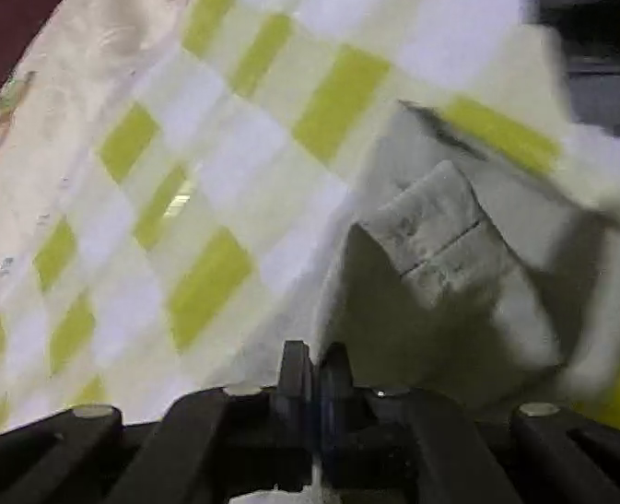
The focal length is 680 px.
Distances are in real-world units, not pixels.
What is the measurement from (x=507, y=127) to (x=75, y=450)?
0.637ft

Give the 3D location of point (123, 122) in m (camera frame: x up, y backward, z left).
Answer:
(0.105, -0.544, 0.153)

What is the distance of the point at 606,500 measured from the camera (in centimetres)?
6.6

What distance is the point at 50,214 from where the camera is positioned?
0.57 metres

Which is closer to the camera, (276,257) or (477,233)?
(477,233)

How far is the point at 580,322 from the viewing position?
0.560 feet

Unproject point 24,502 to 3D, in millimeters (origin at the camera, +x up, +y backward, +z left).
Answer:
(-27, -65, 30)

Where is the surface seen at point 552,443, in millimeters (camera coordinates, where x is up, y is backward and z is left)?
(-24, -80, -30)

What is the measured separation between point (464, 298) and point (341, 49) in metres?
0.22

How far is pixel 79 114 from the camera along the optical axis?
2.033ft

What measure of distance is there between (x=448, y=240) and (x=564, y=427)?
0.267 feet

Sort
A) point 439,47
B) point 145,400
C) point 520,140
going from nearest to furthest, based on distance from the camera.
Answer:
1. point 520,140
2. point 439,47
3. point 145,400

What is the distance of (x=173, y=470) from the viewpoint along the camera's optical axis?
0.07 meters

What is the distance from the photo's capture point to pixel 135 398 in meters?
0.34

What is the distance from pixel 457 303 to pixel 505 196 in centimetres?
4.9

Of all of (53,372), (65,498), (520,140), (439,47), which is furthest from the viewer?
(53,372)

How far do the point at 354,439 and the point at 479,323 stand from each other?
0.07 m

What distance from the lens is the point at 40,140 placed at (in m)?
0.69

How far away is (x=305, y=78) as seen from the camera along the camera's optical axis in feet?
1.19

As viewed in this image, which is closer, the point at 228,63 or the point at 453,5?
the point at 453,5

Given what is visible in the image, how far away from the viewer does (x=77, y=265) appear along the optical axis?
493 mm

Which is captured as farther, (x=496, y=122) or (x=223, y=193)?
(x=223, y=193)

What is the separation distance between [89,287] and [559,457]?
42.6cm
